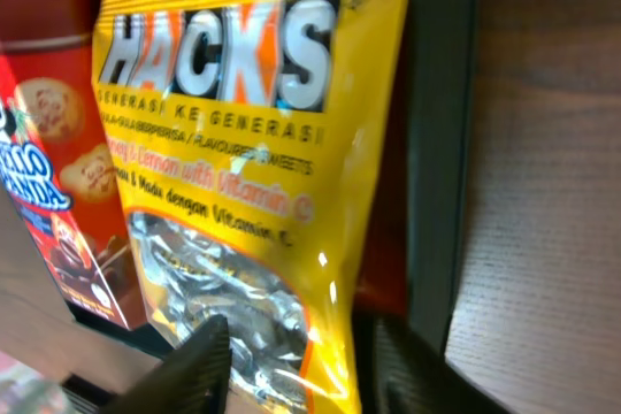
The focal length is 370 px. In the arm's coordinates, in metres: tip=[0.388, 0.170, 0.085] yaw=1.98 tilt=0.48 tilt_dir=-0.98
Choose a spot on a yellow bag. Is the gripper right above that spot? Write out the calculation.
Yellow bag: pixel (244, 84)
Going straight down, the gripper lands at: (297, 342)
Error right in the picture ≈ -0.021 m
Error up in the picture ≈ 0.059 m
Picture right, in the arm's axes = (cos(yaw), sin(yaw)) = (cos(1.98), sin(1.98)) = (-0.398, 0.917)
Picture up, in the arm's axes = (-sin(yaw), cos(yaw)) = (-0.917, -0.398)
Move = error right * picture right + error up * picture up = -0.021 * (-0.398, 0.917) + 0.059 * (-0.917, -0.398) = (-0.046, -0.043) m
New position = tip + move = (0.388, 0.170) + (-0.046, -0.043) = (0.342, 0.127) m
Length of the move = sqrt((-0.046)^2 + (-0.043)^2) = 0.063 m
Lined up (within 0.02 m)? 0.063 >= 0.02, so no
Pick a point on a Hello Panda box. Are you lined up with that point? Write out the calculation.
Hello Panda box: pixel (10, 44)
Going straight down, the gripper lands at: (297, 342)
Error right in the picture ≈ -0.105 m
Error up in the picture ≈ 0.064 m
Picture right, in the arm's axes = (cos(yaw), sin(yaw)) = (cos(1.98), sin(1.98)) = (-0.398, 0.917)
Picture up, in the arm's axes = (-sin(yaw), cos(yaw)) = (-0.917, -0.398)
Move = error right * picture right + error up * picture up = -0.105 * (-0.398, 0.917) + 0.064 * (-0.917, -0.398) = (-0.017, -0.122) m
New position = tip + move = (0.388, 0.170) + (-0.017, -0.122) = (0.371, 0.048) m
Length of the move = sqrt((-0.017)^2 + (-0.122)^2) = 0.123 m
Lined up (within 0.02 m)? 0.123 >= 0.02, so no
